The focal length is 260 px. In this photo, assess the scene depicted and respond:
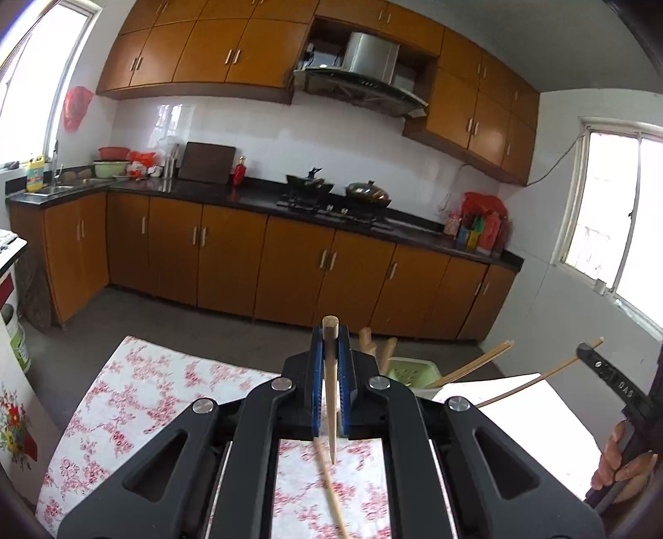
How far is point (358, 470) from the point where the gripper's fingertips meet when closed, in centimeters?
31.7

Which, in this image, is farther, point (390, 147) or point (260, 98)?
point (390, 147)

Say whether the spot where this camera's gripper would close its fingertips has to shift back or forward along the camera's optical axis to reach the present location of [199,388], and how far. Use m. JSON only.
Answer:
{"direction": "forward", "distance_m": 0.230}

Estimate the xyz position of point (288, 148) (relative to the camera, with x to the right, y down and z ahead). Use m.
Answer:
(-0.306, -0.876, 1.689)

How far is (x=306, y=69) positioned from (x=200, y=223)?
1065 mm

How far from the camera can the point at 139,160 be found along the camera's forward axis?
4.631 ft

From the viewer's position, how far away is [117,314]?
3.783 feet

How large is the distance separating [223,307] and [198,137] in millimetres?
1276

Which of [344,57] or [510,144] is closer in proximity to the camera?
[344,57]

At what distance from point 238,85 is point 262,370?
5.436ft

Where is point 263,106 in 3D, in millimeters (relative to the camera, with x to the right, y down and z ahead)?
(-492, -1184, 1545)

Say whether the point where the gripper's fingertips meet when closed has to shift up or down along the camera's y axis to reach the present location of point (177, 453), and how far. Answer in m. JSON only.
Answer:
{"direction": "down", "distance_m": 0.017}

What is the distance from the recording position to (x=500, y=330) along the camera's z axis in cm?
174.9

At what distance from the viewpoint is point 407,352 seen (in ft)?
5.49

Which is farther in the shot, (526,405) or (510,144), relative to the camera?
(510,144)

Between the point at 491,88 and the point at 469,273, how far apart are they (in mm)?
1465

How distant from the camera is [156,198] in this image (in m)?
1.17

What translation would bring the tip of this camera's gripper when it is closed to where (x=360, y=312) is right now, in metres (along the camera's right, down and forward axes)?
(0.187, 0.238, 1.477)

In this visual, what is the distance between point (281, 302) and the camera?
1.52m

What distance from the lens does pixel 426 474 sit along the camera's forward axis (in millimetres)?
41

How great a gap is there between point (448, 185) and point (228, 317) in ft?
6.52

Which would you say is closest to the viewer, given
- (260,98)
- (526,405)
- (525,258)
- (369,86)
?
(526,405)

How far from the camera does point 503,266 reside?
1.62m

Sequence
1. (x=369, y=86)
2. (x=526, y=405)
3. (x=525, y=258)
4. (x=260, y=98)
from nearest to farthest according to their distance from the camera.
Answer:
1. (x=526, y=405)
2. (x=369, y=86)
3. (x=260, y=98)
4. (x=525, y=258)

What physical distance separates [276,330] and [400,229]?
1048mm

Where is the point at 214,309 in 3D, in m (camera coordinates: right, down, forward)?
(-0.737, 0.249, 1.484)

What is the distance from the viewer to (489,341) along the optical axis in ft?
6.05
